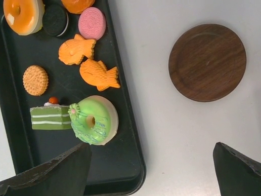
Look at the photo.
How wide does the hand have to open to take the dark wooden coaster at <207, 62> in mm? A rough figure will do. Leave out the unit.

89

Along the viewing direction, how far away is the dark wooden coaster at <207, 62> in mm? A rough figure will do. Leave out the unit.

251

